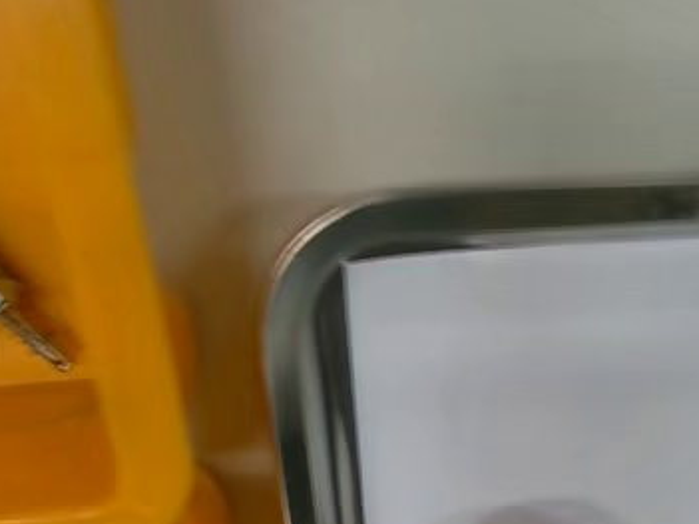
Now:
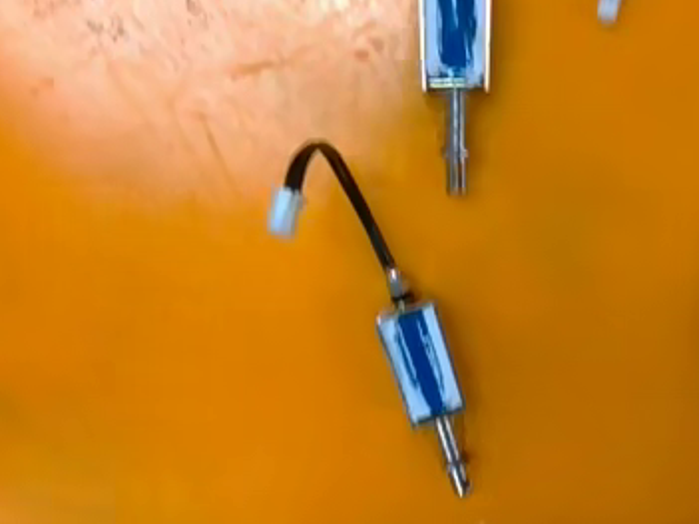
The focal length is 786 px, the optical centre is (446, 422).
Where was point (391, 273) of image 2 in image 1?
out of view
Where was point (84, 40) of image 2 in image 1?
out of view
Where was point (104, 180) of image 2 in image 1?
out of view
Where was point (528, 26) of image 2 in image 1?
out of view
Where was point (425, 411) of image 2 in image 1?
out of view
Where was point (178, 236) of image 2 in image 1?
out of view
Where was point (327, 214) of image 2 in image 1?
out of view
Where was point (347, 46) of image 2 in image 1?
out of view
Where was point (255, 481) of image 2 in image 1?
out of view
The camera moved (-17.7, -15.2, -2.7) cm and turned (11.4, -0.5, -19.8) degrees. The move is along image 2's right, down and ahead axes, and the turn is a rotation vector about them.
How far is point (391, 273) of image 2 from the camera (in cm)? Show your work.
Same point in image 1: out of view, so can't triangulate
Depth by eye ≈ 19.7 cm
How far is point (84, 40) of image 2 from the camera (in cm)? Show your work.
Same point in image 1: out of view, so can't triangulate
Depth by eye ≈ 18.2 cm
